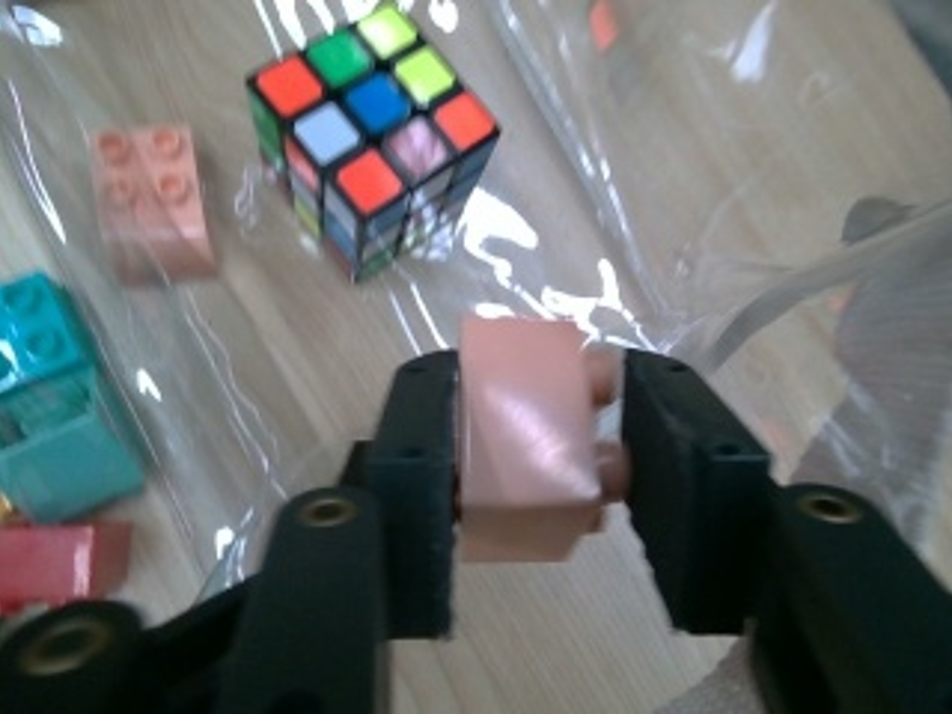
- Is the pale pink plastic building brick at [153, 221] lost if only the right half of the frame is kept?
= yes
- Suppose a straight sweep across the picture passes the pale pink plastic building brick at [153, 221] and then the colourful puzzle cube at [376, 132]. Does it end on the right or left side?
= right
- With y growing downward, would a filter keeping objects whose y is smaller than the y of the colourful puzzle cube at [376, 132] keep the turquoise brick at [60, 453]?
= no
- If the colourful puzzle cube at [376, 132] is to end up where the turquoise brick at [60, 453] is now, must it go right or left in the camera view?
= left
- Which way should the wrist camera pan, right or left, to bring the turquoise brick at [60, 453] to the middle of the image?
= left
